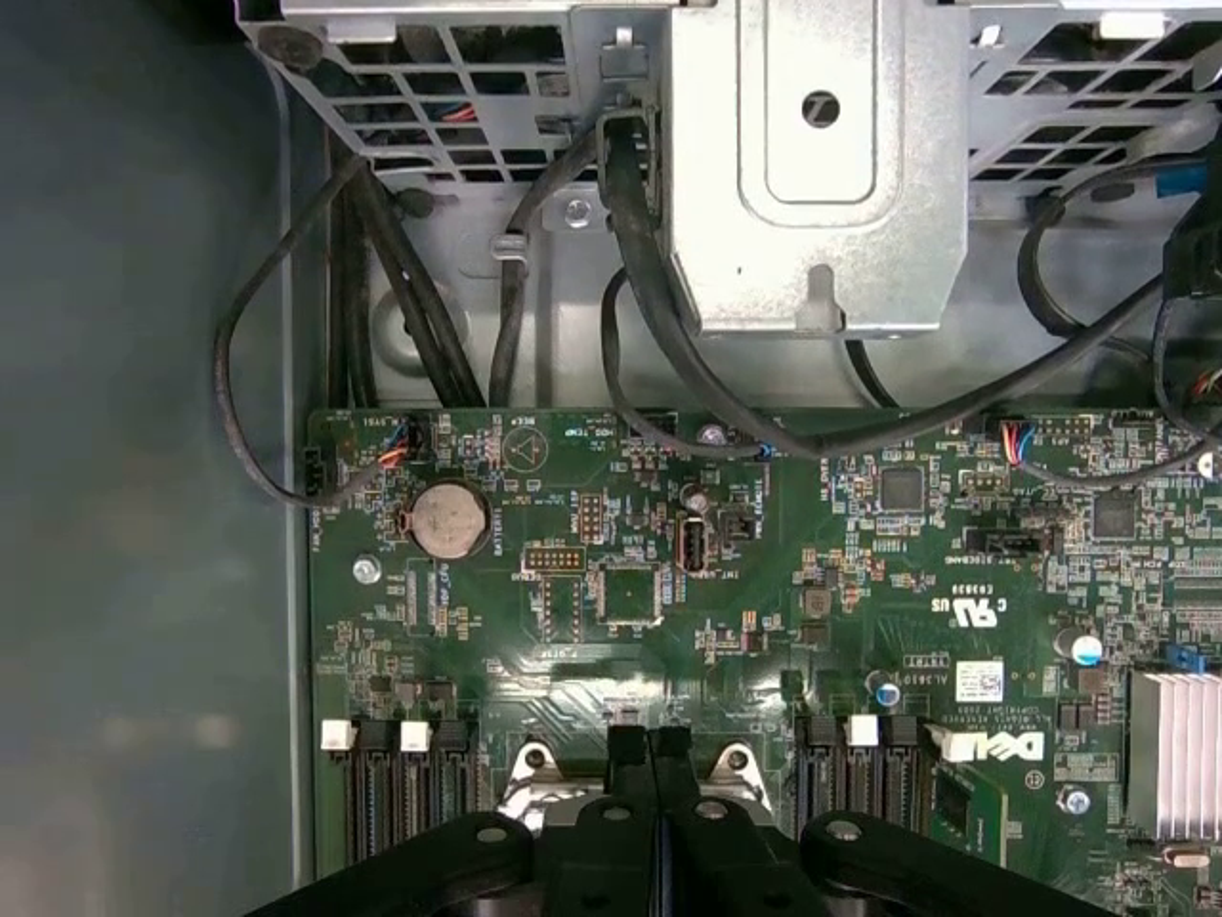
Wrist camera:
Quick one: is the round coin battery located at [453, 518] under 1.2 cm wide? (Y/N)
N
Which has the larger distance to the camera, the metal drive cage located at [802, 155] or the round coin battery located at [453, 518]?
the round coin battery
